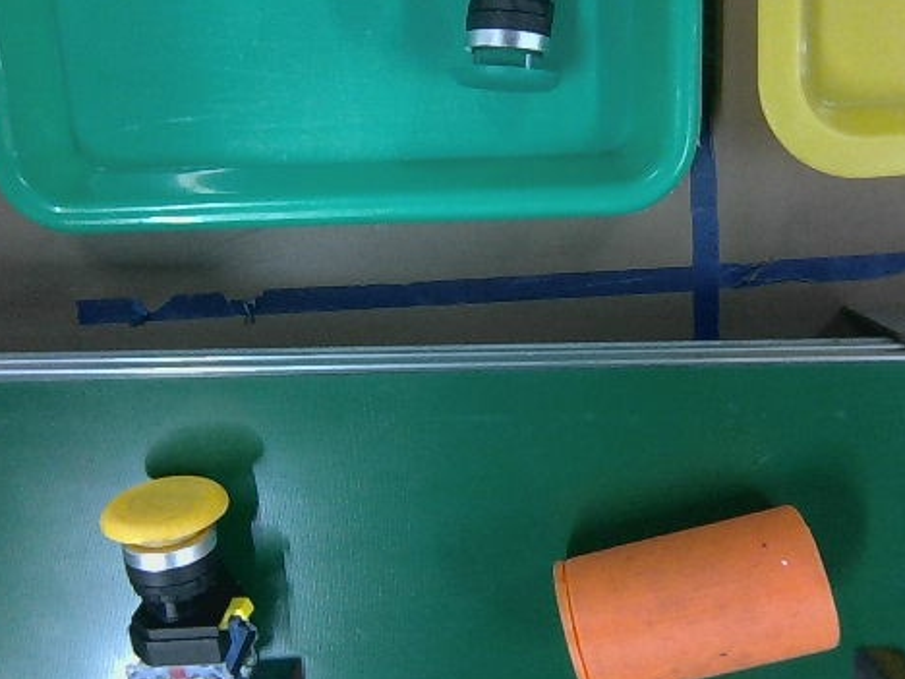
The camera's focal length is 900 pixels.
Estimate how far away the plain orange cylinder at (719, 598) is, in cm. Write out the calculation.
Actual size ≈ 8.1 cm
Opposite edges: (567, 636), (824, 573)
Size in pixels = √((824 - 567)² + (636 - 573)²) = 265 px
Depth = focal length × actual size / size in pixels = 900 × 8.1 / 265 = 27.5 cm
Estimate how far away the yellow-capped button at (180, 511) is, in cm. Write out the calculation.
Actual size ≈ 3.7 cm
Opposite edges: (103, 511), (225, 511)
Size in pixels = 225 - 103 = 122 px
Depth = focal length × actual size / size in pixels = 900 × 3.7 / 122 = 27.3 cm
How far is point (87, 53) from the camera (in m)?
0.328
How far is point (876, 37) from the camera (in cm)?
32.4
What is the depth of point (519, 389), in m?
0.292
